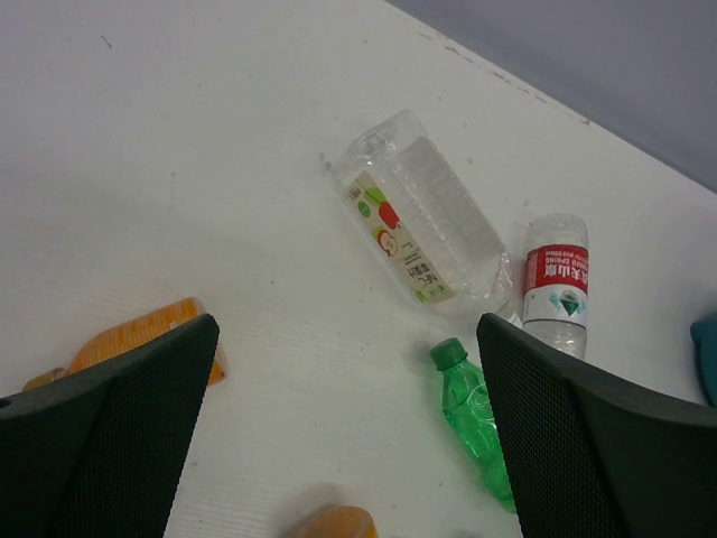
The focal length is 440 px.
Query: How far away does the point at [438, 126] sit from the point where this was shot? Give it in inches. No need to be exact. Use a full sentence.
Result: The point at [438, 126] sits 20 inches from the camera.
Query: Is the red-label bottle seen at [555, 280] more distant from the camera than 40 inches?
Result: nope
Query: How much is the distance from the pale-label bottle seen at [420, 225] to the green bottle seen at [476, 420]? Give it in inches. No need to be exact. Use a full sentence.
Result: The distance separating the pale-label bottle seen at [420, 225] and the green bottle seen at [476, 420] is roughly 7 inches.
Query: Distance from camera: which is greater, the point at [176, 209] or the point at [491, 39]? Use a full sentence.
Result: Of the point at [176, 209] and the point at [491, 39], the more remote from the camera is the point at [491, 39].
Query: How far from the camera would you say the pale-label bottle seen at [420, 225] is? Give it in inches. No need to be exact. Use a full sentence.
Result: From the viewpoint of this photo, the pale-label bottle seen at [420, 225] is 15 inches away.
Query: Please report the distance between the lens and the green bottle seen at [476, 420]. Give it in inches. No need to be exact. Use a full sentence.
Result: Looking through the camera, the green bottle seen at [476, 420] is about 15 inches away.
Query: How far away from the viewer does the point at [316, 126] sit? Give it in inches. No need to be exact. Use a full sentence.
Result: The photo places the point at [316, 126] at a depth of 17 inches.
